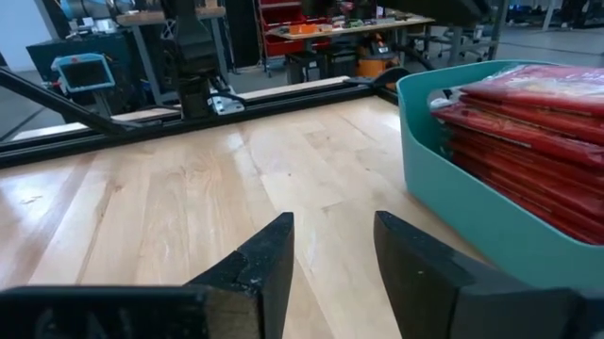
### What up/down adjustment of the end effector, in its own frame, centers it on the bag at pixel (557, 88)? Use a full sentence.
For the arm to point straight at the bag at pixel (557, 88), its up/down shift in the gripper's own frame is 32 millimetres up.

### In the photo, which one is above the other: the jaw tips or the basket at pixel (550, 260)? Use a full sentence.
In the photo, the jaw tips are above the basket at pixel (550, 260).

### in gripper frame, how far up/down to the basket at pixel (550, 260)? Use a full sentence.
The gripper's vertical error to the basket at pixel (550, 260), expressed in its own frame, is 64 millimetres down.

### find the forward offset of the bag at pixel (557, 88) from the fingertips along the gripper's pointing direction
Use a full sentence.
Looking down the gripper's axis, the fingertips are behind the bag at pixel (557, 88) by 158 millimetres.

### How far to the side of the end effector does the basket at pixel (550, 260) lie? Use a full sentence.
Compared with the fingertips, the basket at pixel (550, 260) sits off to the side by 144 millimetres to the right.

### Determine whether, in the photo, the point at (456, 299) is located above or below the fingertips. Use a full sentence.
In the photo, the point at (456, 299) is below the fingertips.

